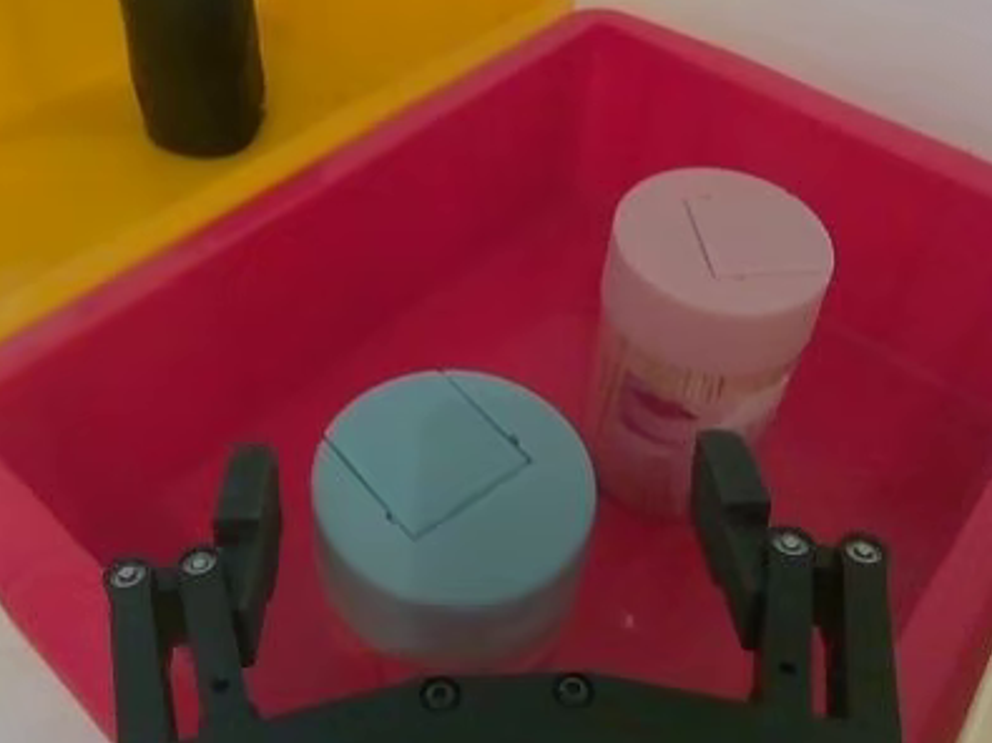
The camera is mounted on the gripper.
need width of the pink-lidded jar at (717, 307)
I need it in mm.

44 mm

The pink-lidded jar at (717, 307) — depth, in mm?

203 mm

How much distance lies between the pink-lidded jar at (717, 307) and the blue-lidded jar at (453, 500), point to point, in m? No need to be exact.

0.07 m

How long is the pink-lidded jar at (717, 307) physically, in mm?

87 mm

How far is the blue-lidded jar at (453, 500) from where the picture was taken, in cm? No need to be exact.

16 cm

